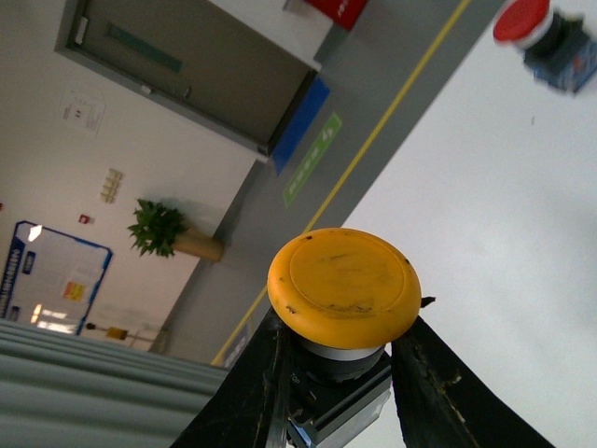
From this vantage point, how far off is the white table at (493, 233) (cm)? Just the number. 29.6
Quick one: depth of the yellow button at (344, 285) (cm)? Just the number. 8.3
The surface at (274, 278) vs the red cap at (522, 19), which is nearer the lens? surface at (274, 278)
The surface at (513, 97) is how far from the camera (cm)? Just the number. 32.7
